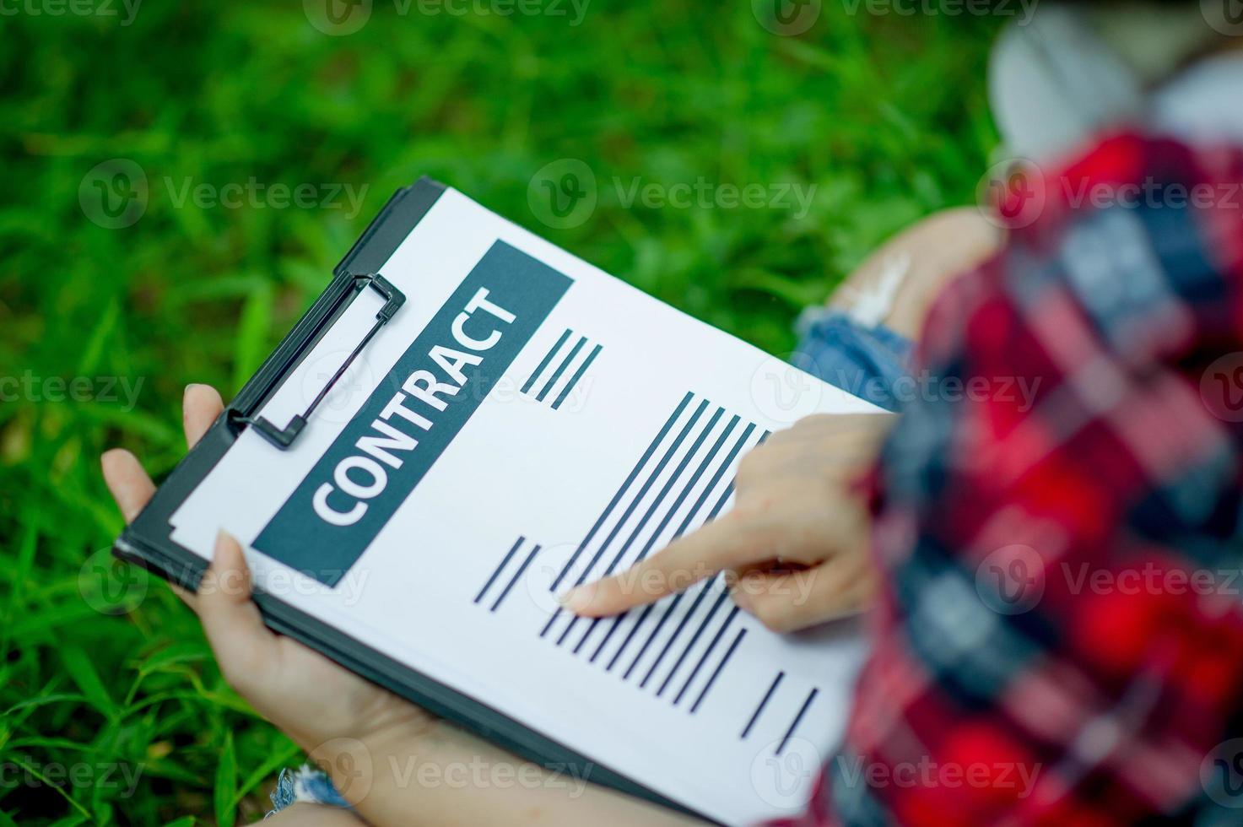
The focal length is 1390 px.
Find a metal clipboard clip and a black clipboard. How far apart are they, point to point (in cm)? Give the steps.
Metal clipboard clip: at (336, 309), depth ≈ 65.3 cm
Black clipboard: at (276, 611), depth ≈ 60.3 cm
Difference in the image plane ≈ 13.6 cm
Depth difference = 65.3 − 60.3 = 5.0 cm
Straight-line distance = √(difference in the image plane² + depth difference²) = √(13.6² + 5.0²) = 14.5 cm
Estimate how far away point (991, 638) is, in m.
0.47
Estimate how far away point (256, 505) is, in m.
0.61
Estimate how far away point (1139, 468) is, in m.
0.45
